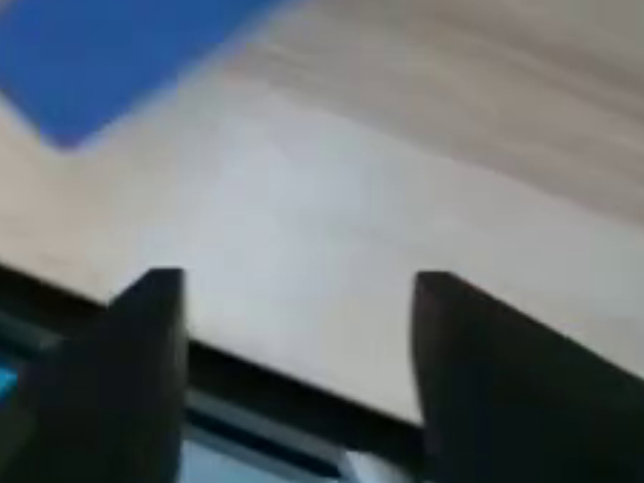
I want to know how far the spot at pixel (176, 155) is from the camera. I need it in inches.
Around 6 inches
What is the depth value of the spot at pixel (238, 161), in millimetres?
Around 151 millimetres
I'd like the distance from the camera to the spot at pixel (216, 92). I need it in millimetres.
Around 142 millimetres
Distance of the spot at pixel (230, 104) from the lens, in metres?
Around 0.14 metres
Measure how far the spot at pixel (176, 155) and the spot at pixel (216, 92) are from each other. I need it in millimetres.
Around 16 millimetres
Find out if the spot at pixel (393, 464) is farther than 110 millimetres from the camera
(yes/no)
Yes
